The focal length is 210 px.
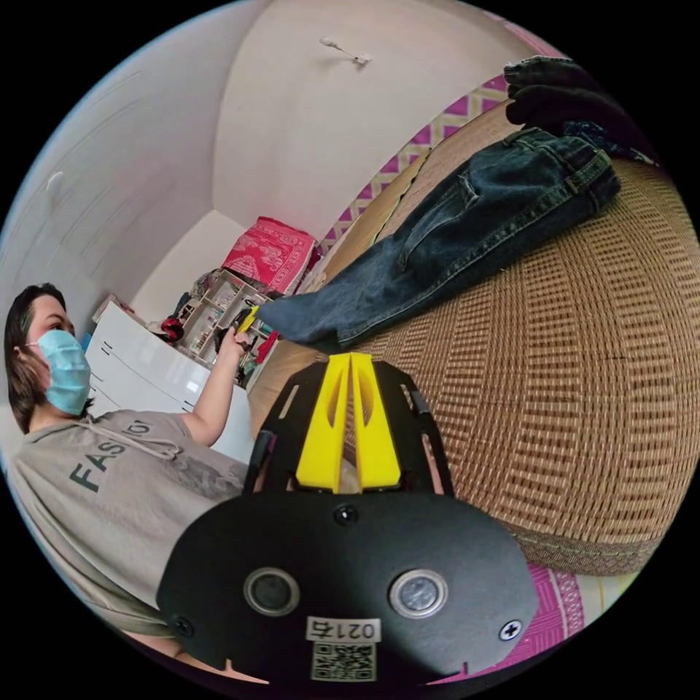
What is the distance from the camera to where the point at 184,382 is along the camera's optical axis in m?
2.39

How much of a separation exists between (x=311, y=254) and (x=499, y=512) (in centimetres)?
378.1

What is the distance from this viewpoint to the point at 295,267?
10.537 ft

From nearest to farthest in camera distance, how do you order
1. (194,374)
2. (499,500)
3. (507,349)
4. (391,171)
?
(499,500) < (507,349) < (391,171) < (194,374)

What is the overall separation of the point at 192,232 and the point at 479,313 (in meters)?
4.87

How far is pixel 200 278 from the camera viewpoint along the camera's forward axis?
289.7 centimetres

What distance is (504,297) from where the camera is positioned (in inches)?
11.74

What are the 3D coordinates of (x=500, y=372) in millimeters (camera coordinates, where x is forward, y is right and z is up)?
(255, 211, -21)

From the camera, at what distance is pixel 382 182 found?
6.357 ft

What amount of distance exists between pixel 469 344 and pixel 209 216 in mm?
5025

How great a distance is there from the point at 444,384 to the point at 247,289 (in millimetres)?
3833

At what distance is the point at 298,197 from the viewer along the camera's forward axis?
2.53 m

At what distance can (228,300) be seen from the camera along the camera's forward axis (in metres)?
3.25

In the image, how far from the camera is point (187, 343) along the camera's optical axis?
2.90 metres

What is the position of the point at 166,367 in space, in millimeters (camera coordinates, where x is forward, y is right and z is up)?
(2199, -2597, -125)

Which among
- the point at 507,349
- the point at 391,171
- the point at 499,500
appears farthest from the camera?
the point at 391,171

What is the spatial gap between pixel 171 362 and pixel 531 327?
3.46 meters

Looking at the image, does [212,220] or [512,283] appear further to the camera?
[212,220]

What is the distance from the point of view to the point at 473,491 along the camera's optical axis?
202mm

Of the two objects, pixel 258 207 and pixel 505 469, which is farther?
pixel 258 207

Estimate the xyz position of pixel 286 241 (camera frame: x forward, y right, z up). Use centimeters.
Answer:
(314.9, -115.3, 199.1)

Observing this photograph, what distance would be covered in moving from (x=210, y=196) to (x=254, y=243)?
1610 millimetres

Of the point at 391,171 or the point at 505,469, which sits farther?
the point at 391,171
